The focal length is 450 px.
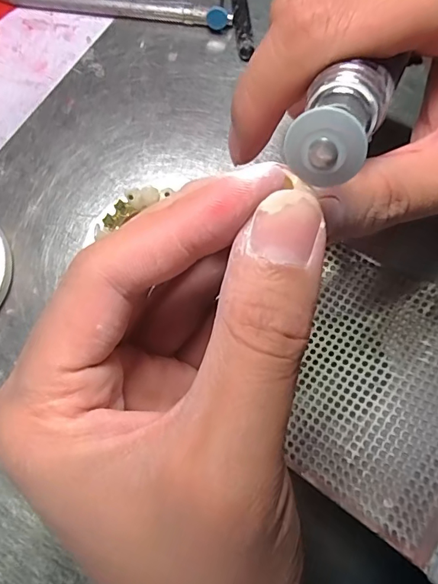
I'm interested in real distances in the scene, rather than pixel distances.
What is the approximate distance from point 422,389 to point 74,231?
169 millimetres

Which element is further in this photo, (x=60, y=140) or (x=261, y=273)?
(x=60, y=140)

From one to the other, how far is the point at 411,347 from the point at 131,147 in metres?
0.16

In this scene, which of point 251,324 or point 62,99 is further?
point 62,99

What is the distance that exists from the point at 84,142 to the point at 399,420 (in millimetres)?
193

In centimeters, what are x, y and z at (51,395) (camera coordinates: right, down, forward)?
(-3.7, 2.3, 9.7)

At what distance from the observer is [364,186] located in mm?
114

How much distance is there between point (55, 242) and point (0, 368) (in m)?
0.07

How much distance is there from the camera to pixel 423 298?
19.6 centimetres

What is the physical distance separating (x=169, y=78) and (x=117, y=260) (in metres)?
0.18

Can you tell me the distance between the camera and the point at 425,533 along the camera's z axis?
0.487 feet

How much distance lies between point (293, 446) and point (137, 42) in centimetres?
21.7

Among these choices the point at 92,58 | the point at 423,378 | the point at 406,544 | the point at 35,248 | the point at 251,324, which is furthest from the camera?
the point at 92,58

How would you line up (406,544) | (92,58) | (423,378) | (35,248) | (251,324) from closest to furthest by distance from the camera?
(251,324), (406,544), (423,378), (35,248), (92,58)

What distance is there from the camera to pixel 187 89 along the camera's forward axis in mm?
237

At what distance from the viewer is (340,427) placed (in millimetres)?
184

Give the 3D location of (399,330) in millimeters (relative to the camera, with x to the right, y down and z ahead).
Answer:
(75, 16, 193)

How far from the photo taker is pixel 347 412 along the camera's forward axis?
0.19 meters

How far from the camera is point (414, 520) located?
6.03 inches

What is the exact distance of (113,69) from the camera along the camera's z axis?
0.24 metres

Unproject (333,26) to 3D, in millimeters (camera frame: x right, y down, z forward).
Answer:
(25, -59, 103)

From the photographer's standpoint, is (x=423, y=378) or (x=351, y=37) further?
(x=423, y=378)

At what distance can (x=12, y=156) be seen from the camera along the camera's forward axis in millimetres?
227
